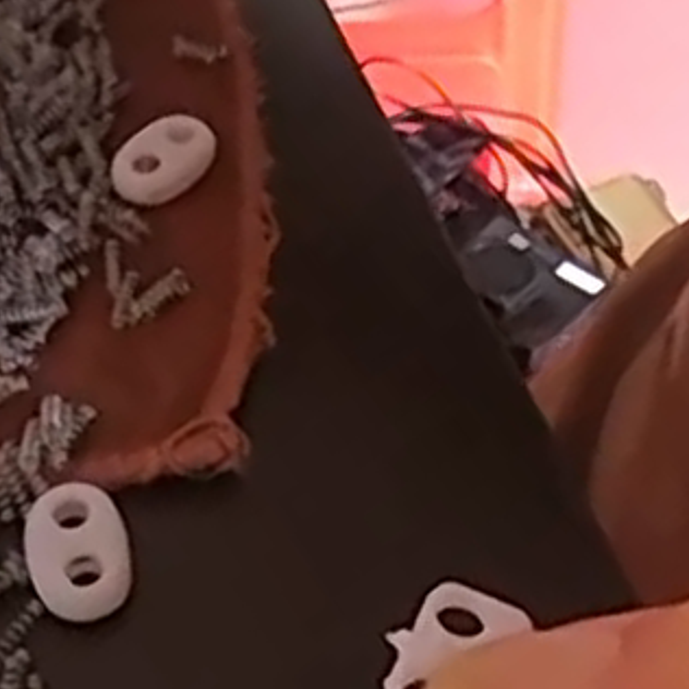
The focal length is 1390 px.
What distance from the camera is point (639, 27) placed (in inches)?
58.73

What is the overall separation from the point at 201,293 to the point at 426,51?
0.974m

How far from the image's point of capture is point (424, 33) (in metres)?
1.189

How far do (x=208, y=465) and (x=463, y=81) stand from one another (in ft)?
3.351

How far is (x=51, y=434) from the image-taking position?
0.743 feet

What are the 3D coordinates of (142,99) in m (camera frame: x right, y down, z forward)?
(-0.041, -0.050, 0.279)

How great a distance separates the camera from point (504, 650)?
5.61 inches

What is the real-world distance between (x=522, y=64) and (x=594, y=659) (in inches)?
42.44

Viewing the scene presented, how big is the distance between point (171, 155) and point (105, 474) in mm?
69

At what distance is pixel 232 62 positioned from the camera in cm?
28.8

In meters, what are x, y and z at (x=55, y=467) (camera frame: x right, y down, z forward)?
(-0.046, 0.019, 0.223)

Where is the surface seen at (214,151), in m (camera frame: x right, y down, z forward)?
(-0.025, -0.037, 0.268)

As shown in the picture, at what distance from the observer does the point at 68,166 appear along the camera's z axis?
265 millimetres

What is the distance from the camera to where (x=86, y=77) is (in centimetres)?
27.6

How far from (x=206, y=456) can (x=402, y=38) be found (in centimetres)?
99.3

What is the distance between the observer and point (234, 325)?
0.243 meters

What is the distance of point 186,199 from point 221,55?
0.139ft

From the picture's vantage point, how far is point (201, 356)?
240mm
